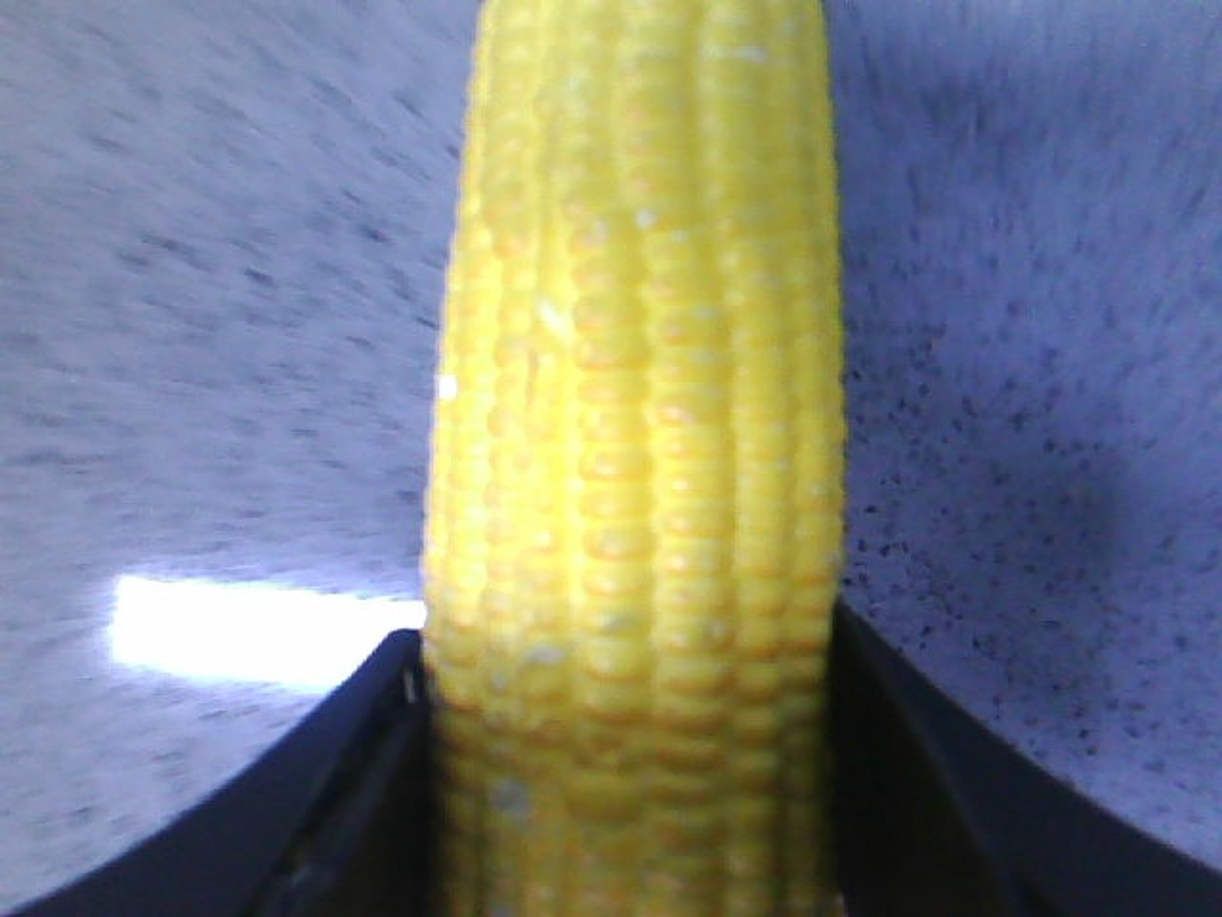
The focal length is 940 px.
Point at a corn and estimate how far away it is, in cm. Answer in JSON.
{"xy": [638, 491], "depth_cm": 9.3}
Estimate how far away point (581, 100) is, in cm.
9.8
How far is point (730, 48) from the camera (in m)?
0.10
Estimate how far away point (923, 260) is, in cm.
20.1
